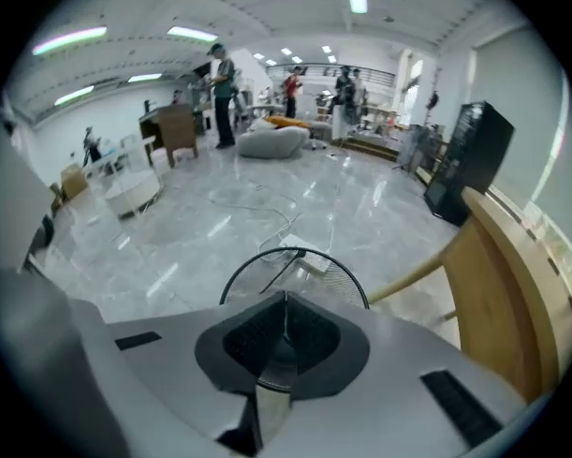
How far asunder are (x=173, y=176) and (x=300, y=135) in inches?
58.06

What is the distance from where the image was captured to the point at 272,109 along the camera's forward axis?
3.003 m

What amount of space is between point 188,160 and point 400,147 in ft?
12.371

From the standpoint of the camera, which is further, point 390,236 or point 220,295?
point 390,236

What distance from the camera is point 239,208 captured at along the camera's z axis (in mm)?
822

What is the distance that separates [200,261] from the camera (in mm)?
540

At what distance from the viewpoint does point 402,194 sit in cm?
112.9

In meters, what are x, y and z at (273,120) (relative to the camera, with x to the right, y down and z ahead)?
(-0.135, -1.167, 1.276)

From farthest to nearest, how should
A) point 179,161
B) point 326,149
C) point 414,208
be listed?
point 326,149 > point 179,161 > point 414,208

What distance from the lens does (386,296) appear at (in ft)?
1.205

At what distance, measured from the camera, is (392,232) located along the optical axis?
2.352 feet

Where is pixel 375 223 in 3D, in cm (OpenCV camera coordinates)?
(55.0, -3.1, 77.3)

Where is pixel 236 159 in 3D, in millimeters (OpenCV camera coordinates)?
(-603, -834, 1541)

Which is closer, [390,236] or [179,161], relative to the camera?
[390,236]

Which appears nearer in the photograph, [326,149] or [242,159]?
[242,159]

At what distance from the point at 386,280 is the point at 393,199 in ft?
2.904

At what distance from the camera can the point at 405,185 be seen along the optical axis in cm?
131.1

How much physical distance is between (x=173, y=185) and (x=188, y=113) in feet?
3.535

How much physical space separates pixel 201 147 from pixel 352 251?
2.962m

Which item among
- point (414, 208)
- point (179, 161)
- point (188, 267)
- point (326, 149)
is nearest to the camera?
point (188, 267)

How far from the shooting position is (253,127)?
1.377 m

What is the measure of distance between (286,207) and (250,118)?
414.5 centimetres

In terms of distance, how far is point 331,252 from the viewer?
61.0 cm
